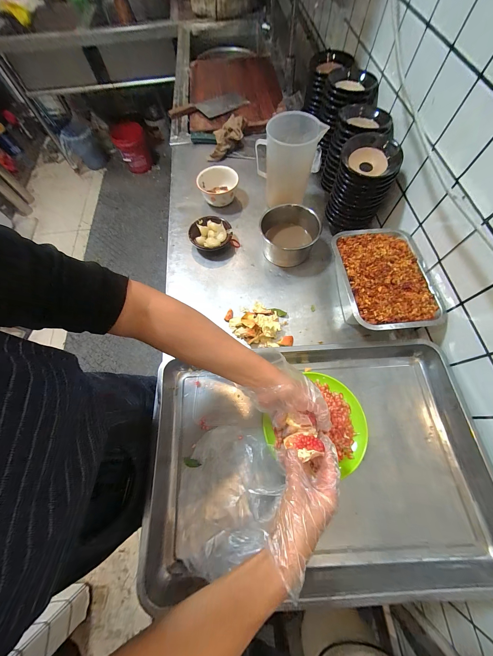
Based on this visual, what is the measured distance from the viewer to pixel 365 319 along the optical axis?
0.454m

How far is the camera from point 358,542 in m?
0.379

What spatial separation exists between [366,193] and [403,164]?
135mm

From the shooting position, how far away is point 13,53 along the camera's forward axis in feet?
4.486

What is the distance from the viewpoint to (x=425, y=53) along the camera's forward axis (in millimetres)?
440

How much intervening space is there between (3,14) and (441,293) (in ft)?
8.913

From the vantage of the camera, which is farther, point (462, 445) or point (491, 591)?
point (462, 445)

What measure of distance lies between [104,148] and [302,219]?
2169 mm

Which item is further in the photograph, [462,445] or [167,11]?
[167,11]

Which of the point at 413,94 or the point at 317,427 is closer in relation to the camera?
the point at 317,427

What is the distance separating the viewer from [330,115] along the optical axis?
2.067 ft

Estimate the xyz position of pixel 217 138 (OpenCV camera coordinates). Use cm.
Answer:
(-10.5, -68.9, 82.4)

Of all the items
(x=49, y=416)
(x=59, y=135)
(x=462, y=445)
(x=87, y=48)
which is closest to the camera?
(x=49, y=416)

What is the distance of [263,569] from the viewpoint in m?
0.253

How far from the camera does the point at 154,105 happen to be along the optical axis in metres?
1.815

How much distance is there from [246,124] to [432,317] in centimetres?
91.3

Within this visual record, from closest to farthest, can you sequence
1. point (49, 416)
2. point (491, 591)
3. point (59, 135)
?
point (49, 416) → point (491, 591) → point (59, 135)

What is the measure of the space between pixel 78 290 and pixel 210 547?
393 millimetres

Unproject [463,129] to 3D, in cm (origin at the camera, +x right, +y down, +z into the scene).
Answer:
(40.9, -37.5, 42.7)

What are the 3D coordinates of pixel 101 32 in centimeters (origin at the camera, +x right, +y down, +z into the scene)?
(-73.8, -151.0, 115.7)

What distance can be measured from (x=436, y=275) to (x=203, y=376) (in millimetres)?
545

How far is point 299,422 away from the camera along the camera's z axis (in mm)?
352

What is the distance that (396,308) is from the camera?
0.454 metres
